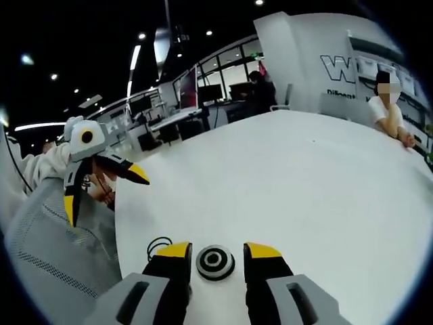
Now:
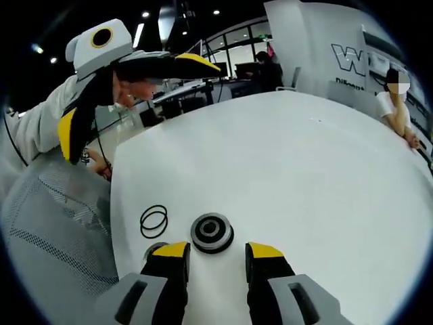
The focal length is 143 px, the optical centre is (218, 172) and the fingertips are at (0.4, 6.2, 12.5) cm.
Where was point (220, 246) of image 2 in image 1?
[223, 274]
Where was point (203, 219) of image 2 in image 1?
[207, 250]
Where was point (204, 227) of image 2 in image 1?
[208, 258]
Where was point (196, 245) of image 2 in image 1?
[201, 273]
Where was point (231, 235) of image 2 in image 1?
[232, 264]
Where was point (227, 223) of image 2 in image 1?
[228, 253]
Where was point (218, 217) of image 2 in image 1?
[220, 248]
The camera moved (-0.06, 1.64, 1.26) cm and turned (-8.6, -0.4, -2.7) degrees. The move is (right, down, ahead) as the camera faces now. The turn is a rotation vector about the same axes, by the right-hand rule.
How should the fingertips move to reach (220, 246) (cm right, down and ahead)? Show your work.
Same point in image 1: (223, 274)
Lens distortion: too large to triangulate
Estimated depth ≈ 12.4 cm
Right of the camera ≈ 0.2 cm
Down from the camera ≈ 7.0 cm
Offset = (right, down, depth) - fingertips = (0.2, 7.0, 12.4) - (0.4, 6.2, 12.5) = (-0.2, 0.8, -0.1) cm
Between the fingers? yes
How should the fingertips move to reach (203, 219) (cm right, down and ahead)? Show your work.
Same point in image 1: (207, 250)
Lens distortion: too large to triangulate
Estimated depth ≈ 14.6 cm
Right of the camera ≈ -1.5 cm
Down from the camera ≈ 5.0 cm
Offset = (right, down, depth) - fingertips = (-1.5, 5.0, 14.6) - (0.4, 6.2, 12.5) = (-1.9, -1.2, 2.1) cm
Between the fingers? no
